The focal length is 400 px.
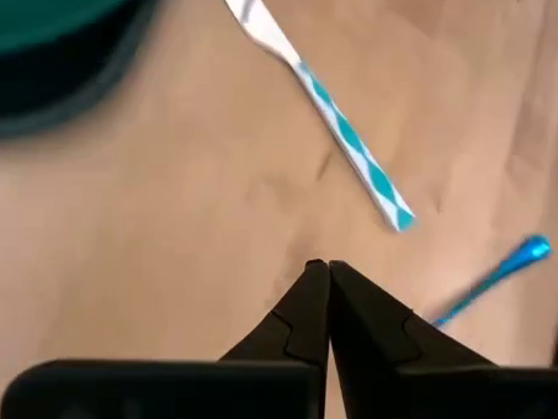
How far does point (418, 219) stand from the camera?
0.851 feet

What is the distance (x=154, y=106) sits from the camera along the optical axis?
200mm

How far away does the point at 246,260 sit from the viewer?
0.210 m

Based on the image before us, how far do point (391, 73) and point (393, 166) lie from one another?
6.4 cm

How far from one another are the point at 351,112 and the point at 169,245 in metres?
0.136

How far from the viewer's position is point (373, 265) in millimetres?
241

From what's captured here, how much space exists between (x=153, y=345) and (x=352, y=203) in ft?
0.442

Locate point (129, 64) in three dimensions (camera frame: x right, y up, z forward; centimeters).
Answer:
(-6.8, 6.6, 18.1)

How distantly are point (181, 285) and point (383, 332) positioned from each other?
146mm

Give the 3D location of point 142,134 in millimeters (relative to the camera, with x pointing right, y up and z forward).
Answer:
(-68, 37, 196)

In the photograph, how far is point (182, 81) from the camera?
0.207 metres

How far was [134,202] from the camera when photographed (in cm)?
19.1

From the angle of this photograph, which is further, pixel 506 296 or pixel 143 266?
pixel 506 296

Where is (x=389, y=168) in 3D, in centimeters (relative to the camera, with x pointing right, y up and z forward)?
(7.1, 2.6, 25.5)

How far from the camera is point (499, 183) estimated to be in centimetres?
29.5

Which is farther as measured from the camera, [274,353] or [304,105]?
[304,105]

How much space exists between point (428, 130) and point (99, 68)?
206mm

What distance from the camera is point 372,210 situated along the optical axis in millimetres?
246

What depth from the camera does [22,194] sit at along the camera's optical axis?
17.3cm

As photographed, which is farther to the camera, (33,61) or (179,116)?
(179,116)

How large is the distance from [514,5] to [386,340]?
37.0 cm

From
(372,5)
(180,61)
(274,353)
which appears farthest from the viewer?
(372,5)

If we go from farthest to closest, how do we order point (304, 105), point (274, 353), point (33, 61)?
point (304, 105), point (33, 61), point (274, 353)
